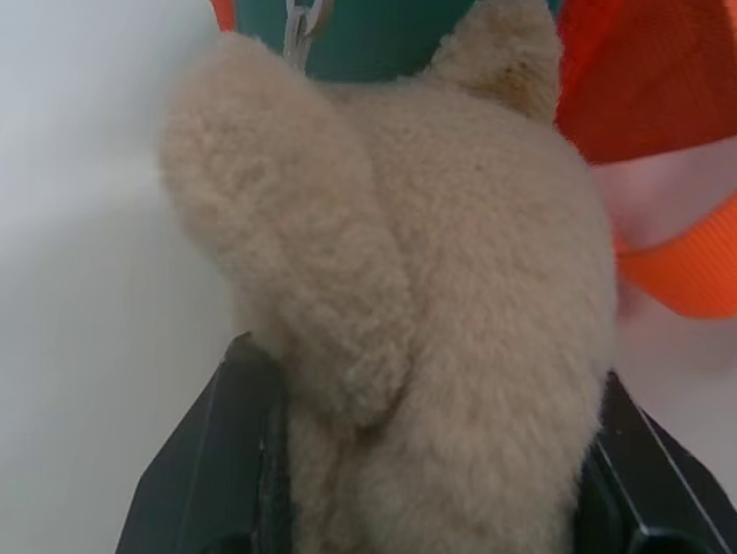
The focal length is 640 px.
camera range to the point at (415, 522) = 0.06 metres.
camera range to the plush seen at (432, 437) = 0.06 metres.
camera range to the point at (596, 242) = 0.08 metres.
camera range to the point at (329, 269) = 0.07 metres.
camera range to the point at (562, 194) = 0.08 metres.
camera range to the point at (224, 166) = 0.06 metres.
